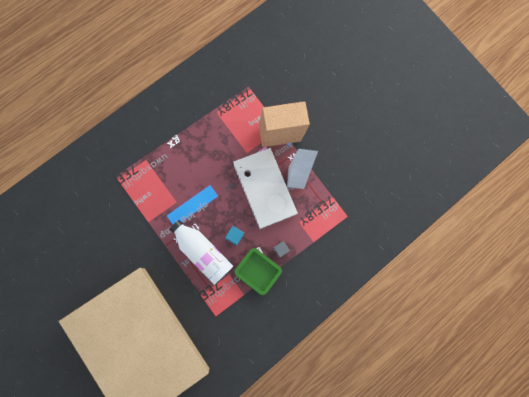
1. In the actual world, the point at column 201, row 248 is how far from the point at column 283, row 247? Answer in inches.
7 inches
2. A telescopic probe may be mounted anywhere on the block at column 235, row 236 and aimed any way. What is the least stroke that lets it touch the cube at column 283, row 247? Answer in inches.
3 inches
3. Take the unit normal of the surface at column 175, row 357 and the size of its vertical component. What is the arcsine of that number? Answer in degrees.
90 deg
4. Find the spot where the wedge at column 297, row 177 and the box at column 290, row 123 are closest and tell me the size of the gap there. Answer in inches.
2 inches
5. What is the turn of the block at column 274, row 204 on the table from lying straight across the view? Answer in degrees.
68 deg
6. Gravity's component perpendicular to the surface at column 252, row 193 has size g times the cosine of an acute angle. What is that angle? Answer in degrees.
1 deg
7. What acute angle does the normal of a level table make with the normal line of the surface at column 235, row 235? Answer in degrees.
0 deg
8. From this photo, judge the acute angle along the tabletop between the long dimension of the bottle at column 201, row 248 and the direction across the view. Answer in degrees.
45 deg
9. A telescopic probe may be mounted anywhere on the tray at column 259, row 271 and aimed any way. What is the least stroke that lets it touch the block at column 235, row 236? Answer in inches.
1 inch
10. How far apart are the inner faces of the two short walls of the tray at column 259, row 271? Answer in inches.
3 inches
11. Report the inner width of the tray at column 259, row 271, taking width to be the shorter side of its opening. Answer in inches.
2 inches
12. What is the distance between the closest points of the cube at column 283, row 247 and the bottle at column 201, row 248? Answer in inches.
4 inches
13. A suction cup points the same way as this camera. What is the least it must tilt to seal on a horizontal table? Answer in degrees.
11 deg
